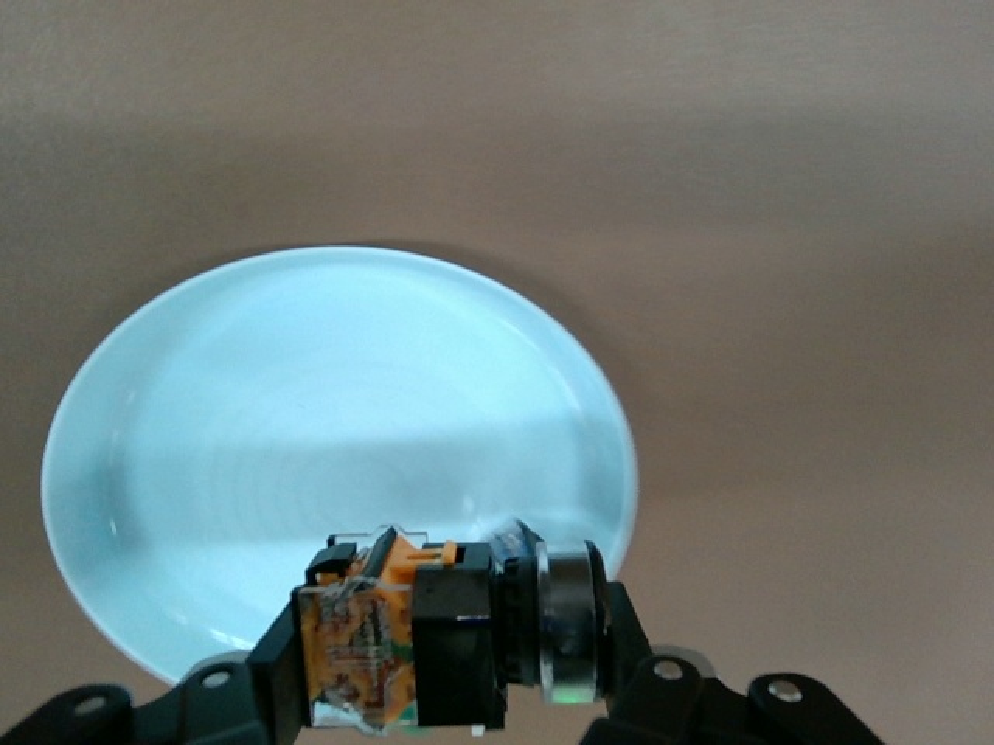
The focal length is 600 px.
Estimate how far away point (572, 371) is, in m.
0.197
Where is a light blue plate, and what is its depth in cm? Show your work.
Location: (305, 395)
Edge pixels: (44, 510), (602, 374)
Span in the image = sqrt((602 - 44)**2 + (510 - 374)**2) = 574 px
True span ~ 17.5 cm
Depth = focal length * true span / span in the image = 600 * 17.5 / 574 = 18.3 cm
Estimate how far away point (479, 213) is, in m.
0.184
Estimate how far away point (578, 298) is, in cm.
20.0
